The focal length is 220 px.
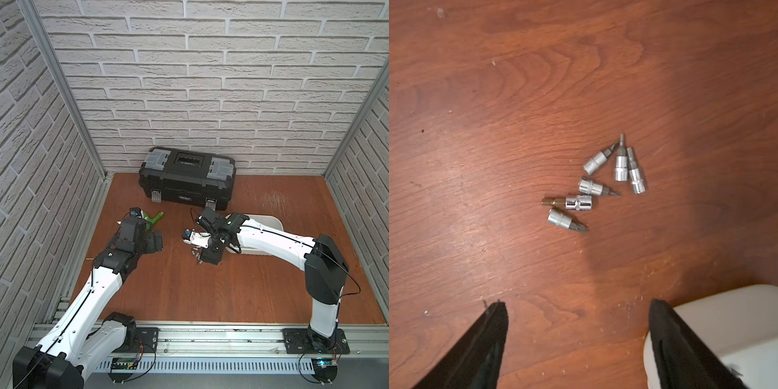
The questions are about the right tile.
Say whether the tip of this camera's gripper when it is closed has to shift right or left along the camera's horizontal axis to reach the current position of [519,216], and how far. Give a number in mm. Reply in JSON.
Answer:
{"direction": "left", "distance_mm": 49}

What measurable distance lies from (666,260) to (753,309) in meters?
0.063

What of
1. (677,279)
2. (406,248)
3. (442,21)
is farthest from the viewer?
(677,279)

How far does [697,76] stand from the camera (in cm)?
16.7

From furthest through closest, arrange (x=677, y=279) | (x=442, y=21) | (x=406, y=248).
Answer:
(x=677, y=279) → (x=406, y=248) → (x=442, y=21)

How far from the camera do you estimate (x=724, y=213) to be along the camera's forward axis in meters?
0.188

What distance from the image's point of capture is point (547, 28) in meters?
0.149

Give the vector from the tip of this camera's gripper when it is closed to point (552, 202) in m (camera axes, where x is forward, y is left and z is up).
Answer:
(0.072, 0.023, 0.044)

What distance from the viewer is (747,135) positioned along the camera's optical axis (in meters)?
0.179

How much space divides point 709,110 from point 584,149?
10.3 cm

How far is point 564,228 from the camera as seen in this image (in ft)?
0.573

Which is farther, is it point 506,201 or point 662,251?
point 662,251

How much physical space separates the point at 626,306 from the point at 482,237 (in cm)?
13.2

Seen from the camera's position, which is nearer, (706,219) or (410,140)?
(410,140)

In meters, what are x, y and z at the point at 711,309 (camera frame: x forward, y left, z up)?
(0.169, -0.097, -0.081)

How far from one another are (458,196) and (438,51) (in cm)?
9.4

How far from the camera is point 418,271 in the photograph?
169 millimetres

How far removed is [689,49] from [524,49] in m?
0.121

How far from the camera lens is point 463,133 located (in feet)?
0.508

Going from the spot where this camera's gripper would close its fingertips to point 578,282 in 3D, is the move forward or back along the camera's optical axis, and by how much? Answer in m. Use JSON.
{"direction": "forward", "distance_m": 0.088}

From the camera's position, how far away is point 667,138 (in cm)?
17.2

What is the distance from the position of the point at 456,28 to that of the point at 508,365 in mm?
248

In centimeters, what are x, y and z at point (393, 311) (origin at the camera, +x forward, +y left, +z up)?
(17.2, 15.2, -8.8)

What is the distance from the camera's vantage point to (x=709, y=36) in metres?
0.162

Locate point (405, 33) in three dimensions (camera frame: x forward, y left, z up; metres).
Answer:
(0.141, 0.119, 0.100)

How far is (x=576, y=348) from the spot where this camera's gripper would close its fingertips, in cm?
12.5
